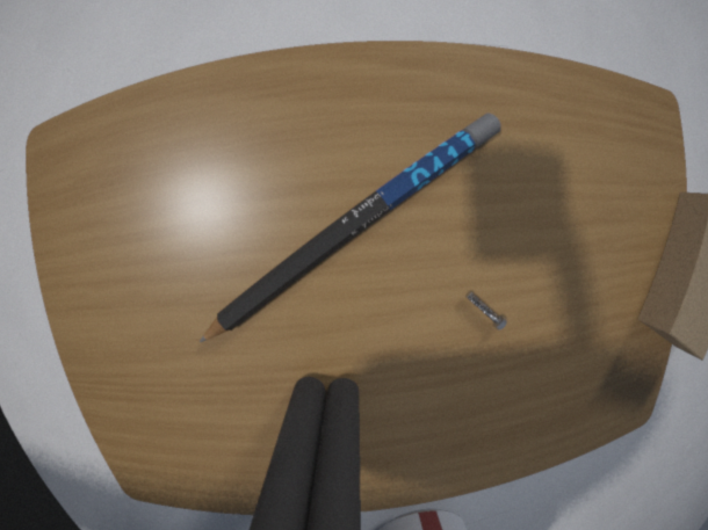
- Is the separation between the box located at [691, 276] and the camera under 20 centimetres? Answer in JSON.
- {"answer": true}
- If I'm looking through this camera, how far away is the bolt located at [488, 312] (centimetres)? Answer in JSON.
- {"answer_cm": 12}
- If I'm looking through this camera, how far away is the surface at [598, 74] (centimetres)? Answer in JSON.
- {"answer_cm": 11}
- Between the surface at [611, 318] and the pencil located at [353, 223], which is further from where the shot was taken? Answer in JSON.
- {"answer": "surface at [611, 318]"}
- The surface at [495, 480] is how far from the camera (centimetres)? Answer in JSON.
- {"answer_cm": 15}
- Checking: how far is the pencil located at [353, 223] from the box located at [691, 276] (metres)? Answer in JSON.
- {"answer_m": 0.17}
